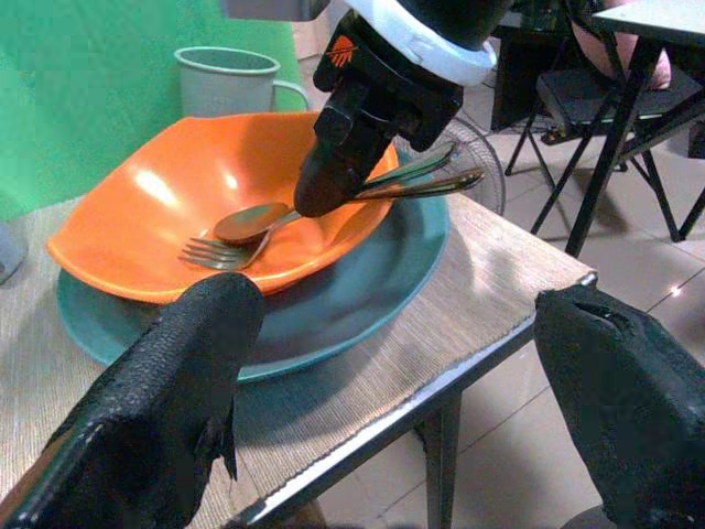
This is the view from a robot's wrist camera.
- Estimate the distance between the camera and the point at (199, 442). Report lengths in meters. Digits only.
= 0.070
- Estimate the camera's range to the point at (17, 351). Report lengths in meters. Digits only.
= 0.261
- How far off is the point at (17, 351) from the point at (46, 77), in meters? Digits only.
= 0.208
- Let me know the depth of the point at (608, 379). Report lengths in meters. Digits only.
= 0.073
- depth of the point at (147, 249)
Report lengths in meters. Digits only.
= 0.264
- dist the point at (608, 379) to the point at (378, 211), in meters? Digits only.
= 0.160
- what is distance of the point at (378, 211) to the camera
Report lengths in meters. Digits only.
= 0.223
